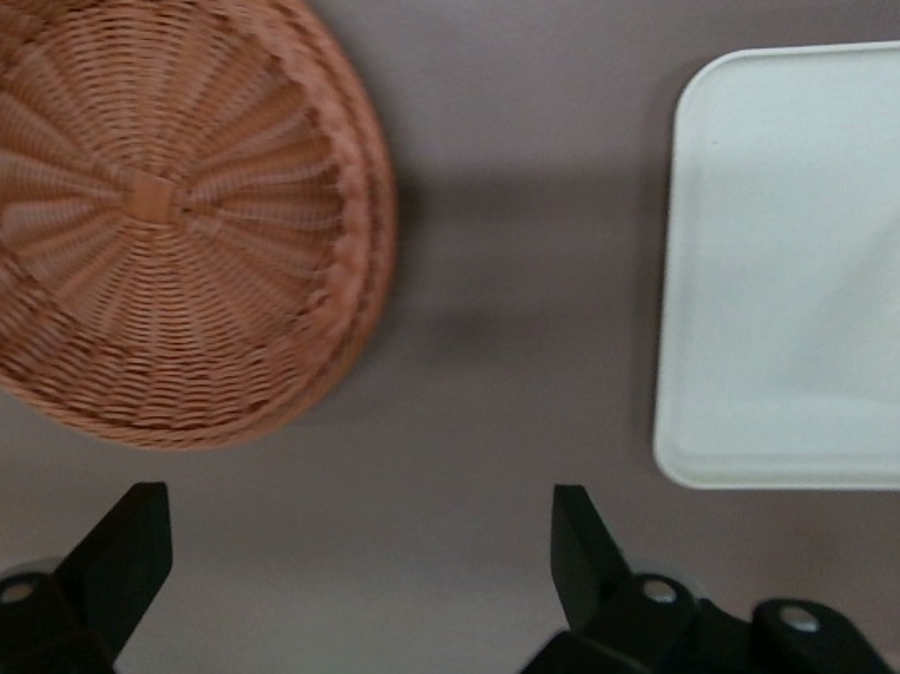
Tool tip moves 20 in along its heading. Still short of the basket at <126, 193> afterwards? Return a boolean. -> false
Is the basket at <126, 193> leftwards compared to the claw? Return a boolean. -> true
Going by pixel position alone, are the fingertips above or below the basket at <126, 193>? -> below
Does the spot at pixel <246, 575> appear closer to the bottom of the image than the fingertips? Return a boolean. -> true
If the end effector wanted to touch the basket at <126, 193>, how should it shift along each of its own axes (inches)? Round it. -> left by 6 / up by 3 / forward by 10
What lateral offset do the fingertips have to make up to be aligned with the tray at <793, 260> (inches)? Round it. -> right by 9
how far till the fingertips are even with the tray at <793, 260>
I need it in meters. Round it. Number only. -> 0.21
